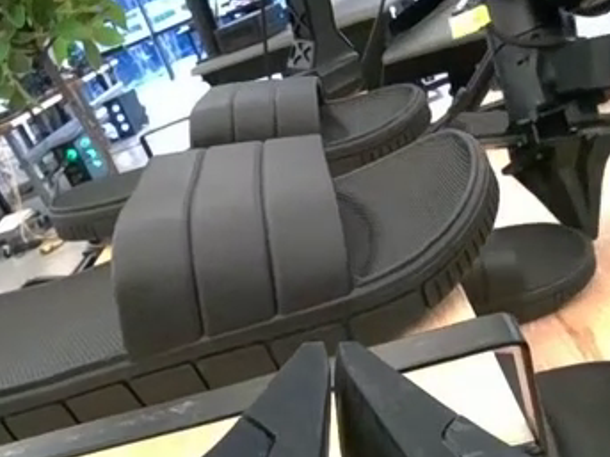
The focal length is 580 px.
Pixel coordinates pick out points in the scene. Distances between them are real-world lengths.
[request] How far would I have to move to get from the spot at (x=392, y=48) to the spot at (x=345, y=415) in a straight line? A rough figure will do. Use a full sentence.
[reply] The segment joining the spot at (x=392, y=48) and the spot at (x=345, y=415) has a length of 95 cm.
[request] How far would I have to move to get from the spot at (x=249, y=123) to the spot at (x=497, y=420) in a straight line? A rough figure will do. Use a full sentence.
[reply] The segment joining the spot at (x=249, y=123) and the spot at (x=497, y=420) has a length of 20 cm.
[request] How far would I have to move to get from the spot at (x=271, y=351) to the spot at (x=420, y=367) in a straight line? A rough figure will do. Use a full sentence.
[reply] The segment joining the spot at (x=271, y=351) and the spot at (x=420, y=367) has a length of 6 cm.
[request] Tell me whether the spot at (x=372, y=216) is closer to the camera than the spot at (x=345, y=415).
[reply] no
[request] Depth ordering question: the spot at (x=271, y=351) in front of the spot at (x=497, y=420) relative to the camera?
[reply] no
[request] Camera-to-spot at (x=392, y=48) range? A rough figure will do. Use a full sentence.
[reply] The spot at (x=392, y=48) has a depth from the camera of 98 cm.
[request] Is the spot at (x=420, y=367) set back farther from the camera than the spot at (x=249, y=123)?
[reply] no
